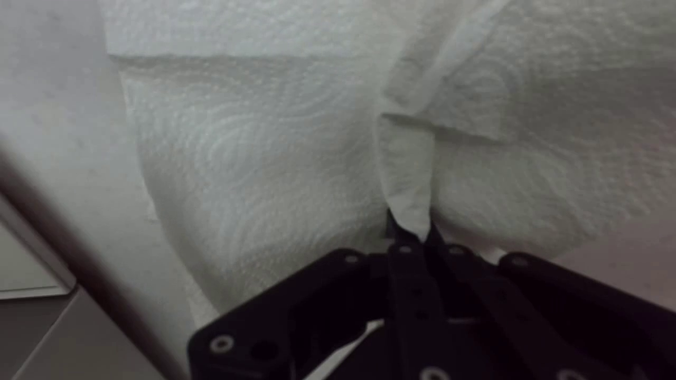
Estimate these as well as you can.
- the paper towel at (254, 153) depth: 14.5cm
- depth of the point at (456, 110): 13.4cm
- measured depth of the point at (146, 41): 13.1cm
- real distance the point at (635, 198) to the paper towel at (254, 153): 14.2cm
